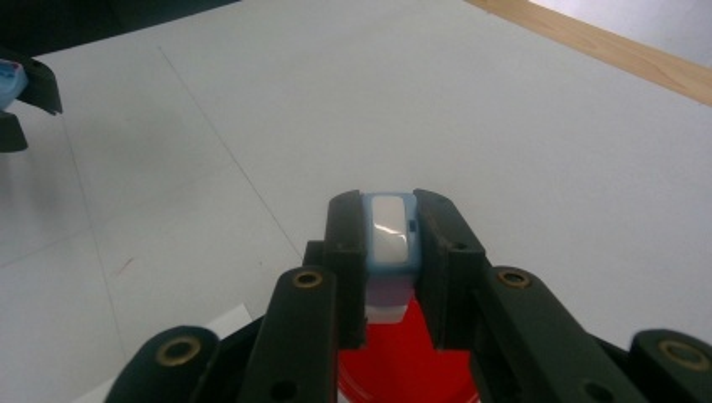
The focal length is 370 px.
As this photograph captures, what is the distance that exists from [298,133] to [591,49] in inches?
11.80

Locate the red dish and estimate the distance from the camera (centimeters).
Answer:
(402, 361), 14.7 centimeters

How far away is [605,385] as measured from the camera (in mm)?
46

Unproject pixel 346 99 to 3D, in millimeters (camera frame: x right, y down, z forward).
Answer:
(-7, -78, 283)

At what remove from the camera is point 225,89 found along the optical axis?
299 millimetres

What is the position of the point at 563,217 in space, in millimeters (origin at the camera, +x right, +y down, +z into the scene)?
(117, 9, 203)

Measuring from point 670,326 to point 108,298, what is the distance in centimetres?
26.8

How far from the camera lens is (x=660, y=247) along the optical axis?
0.19 meters

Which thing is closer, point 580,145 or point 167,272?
point 167,272

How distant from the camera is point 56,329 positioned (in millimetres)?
175

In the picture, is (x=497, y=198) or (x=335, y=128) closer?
(x=497, y=198)

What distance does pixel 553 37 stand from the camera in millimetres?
364

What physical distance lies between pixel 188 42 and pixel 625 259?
388 mm

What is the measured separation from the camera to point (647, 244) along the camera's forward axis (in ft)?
0.62

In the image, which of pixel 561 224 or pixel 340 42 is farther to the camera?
pixel 340 42

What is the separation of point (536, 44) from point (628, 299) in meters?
0.24

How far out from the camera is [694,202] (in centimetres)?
20.6

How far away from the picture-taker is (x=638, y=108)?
0.26 m
